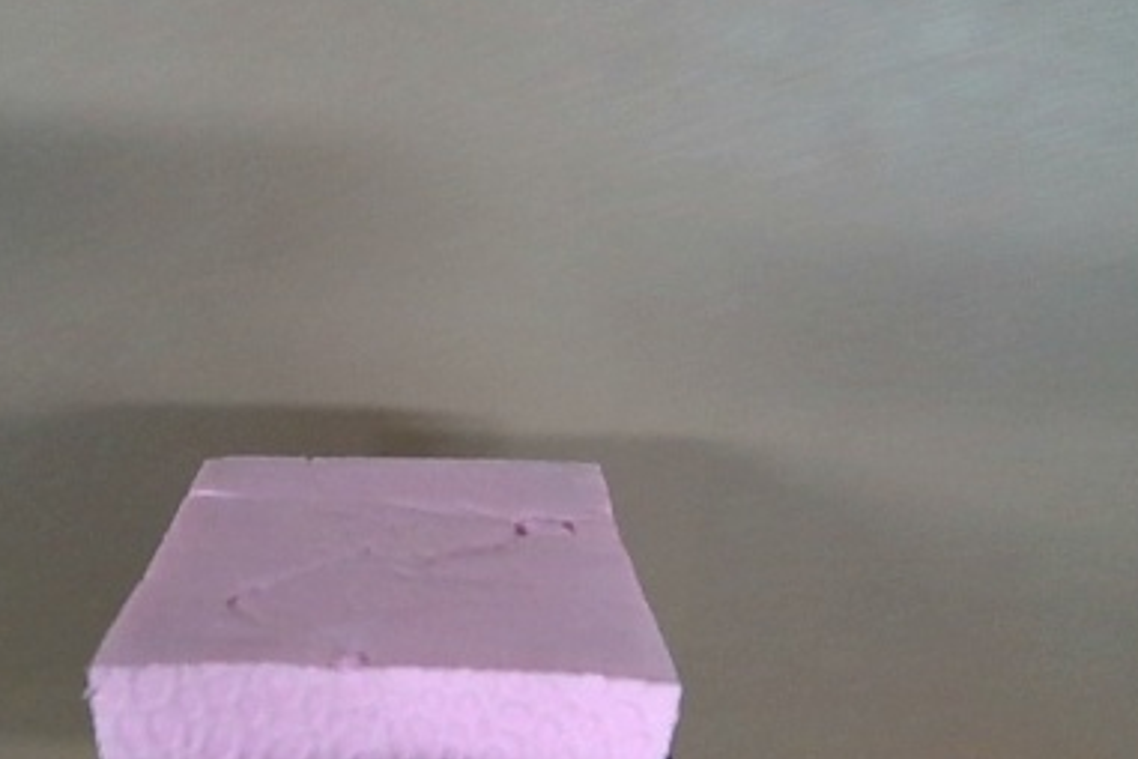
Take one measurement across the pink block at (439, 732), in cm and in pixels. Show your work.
True span ≈ 5.8 cm
Opposite edges: (97, 732), (673, 732)
Span in the image = 673 − 97 = 576 px
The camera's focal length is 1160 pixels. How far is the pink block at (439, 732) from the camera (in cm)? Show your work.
Depth = focal length × true span / span in the image = 1160 × 5.8 / 576 = 11.7 cm
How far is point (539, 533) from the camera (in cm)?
15.2
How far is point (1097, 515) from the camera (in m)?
0.234
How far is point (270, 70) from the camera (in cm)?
21.4
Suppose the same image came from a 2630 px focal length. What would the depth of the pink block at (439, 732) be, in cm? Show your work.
Depth = focal length × true span / span in the image = 2630 × 5.8 / 576 = 26.5 cm
